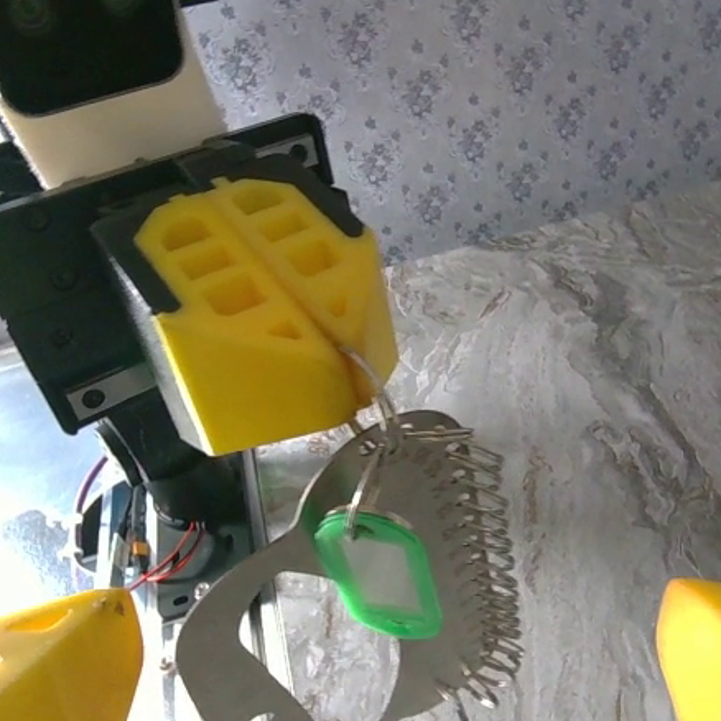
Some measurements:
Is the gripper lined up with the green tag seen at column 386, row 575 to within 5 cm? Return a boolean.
true
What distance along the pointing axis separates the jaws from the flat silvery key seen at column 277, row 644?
I'd say 23.3 cm.
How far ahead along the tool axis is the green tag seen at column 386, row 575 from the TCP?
3.1 cm.
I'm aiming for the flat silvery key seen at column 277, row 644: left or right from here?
Pretty sure it's left.
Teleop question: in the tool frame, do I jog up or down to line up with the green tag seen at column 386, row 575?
You'd move down.
